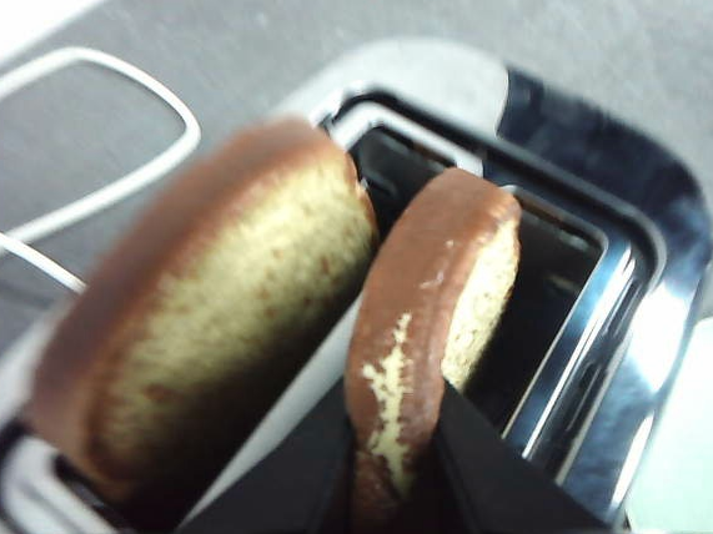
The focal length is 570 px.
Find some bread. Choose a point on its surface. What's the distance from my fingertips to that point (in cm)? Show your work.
Where the fingertips would meet: at (397, 376), depth ≈ 12.3 cm
Bread: at (433, 316), depth ≈ 8.2 cm
Ahead = object depth − fingertip depth = 8.2 − 12.3 = -4.1 cm
Right of the fingertips ≈ 0.5 cm
Down from the fingertips ≈ -1.9 cm
Total distance = √(ahead² + right² + down²) = √((-4.1)² + 0.5² + (-1.9)²) = 4.5 cm
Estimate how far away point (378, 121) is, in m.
0.20
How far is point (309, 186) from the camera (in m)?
0.15
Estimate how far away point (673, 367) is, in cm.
16.1
